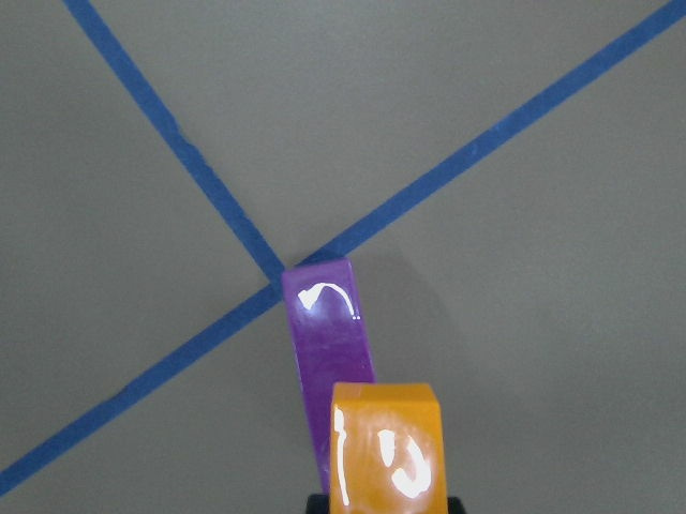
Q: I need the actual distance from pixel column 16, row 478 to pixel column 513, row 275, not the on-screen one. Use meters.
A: 0.257m
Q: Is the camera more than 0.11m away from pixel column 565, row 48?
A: yes
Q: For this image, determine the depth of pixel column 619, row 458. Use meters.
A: 0.240m
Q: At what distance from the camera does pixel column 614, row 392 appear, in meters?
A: 0.238m
